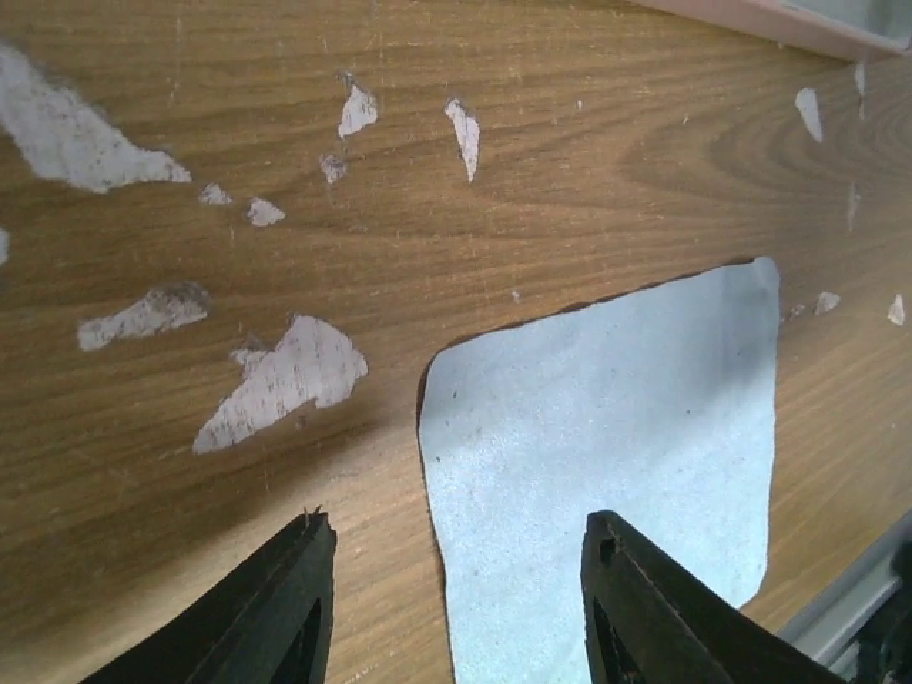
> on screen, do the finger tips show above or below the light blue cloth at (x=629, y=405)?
Below
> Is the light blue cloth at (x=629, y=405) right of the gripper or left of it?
right
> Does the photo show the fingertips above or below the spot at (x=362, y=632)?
Above
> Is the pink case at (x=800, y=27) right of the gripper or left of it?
right
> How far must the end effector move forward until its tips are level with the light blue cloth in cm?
6.4
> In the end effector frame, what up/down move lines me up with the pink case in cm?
up by 8.6
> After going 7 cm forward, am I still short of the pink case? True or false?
True
